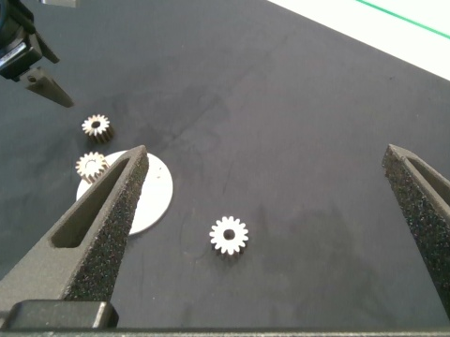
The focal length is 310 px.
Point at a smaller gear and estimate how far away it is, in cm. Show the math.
Pixel: (93, 165)
Edges: (81, 176), (102, 154)
Size in the image = sqrt((102 - 81)**2 + (176 - 154)**2) = 30 px
Physical size ~ 4.2 cm
Depth = focal length * physical size / size in the image = 310 * 4.2 / 30 = 43.4 cm
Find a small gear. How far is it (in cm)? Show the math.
Pixel: (228, 234)
Edges: (222, 252), (235, 219)
Size in the image = sqrt((235 - 222)**2 + (252 - 219)**2) = 35 px
Physical size ~ 4.8 cm
Depth = focal length * physical size / size in the image = 310 * 4.8 / 35 = 42.5 cm
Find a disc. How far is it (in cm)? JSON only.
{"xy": [157, 187], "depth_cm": 45.2}
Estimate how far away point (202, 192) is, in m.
0.457
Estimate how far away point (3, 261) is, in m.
0.401
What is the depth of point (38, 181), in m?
0.461
